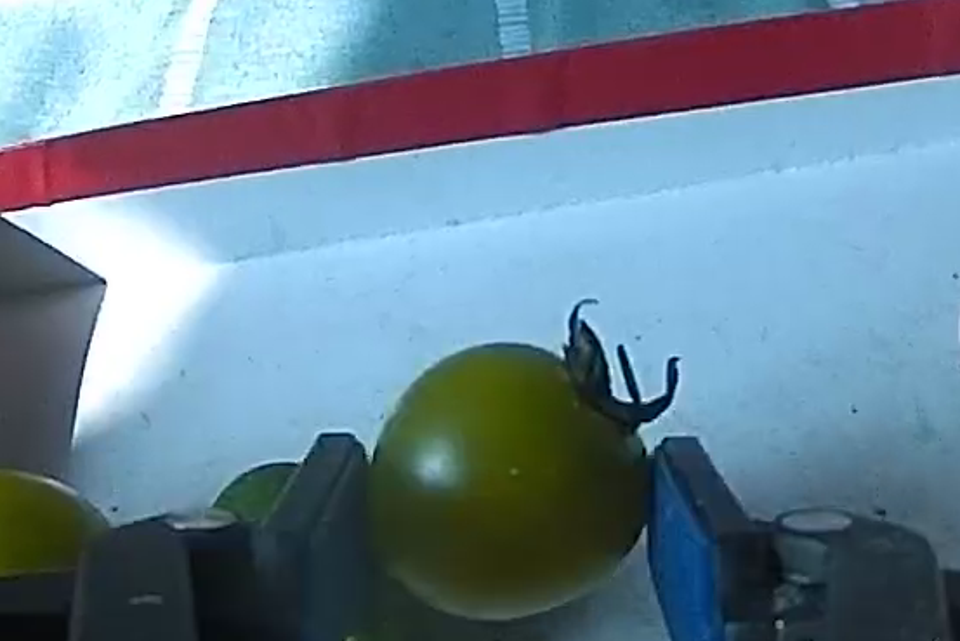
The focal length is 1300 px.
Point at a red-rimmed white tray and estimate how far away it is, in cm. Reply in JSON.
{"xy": [139, 313], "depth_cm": 26.1}
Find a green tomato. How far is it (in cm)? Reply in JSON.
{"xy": [507, 478], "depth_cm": 14.0}
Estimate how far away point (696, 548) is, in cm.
11.4
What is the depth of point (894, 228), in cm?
25.8
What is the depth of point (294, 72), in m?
0.347
